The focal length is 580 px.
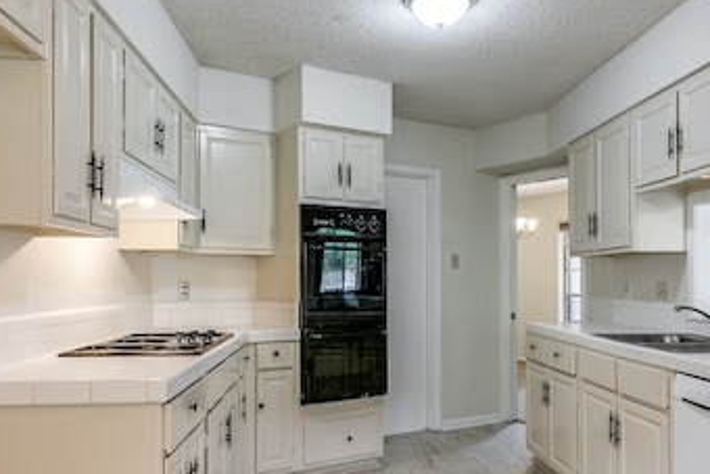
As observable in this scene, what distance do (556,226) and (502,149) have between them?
3313mm

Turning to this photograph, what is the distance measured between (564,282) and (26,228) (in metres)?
6.82

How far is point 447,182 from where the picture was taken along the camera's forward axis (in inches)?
190

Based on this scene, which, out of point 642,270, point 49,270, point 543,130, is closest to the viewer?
point 49,270

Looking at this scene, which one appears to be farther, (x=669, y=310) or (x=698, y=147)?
(x=669, y=310)

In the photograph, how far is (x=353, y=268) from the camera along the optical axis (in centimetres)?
357

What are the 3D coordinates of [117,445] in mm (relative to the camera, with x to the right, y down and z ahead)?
(-685, 610, 1682)

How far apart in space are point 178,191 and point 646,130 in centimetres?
249

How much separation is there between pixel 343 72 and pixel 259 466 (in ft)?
7.92

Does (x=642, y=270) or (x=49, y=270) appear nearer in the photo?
(x=49, y=270)

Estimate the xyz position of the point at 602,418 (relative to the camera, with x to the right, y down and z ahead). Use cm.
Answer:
(119, 88, 271)

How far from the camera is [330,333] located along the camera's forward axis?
347 cm

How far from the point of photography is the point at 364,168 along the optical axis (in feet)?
12.4

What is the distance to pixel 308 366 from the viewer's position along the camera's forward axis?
341cm

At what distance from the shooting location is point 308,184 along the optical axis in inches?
141

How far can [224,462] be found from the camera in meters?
2.62

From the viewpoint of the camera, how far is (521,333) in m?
7.59

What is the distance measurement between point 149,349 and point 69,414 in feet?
2.33

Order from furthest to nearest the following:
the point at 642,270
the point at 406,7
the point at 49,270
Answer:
the point at 642,270 → the point at 406,7 → the point at 49,270

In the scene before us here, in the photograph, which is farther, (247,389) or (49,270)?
(247,389)

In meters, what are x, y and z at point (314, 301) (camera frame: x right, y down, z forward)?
(-0.24, 0.39, 3.45)

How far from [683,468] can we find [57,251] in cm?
258

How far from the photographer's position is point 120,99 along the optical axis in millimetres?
2335
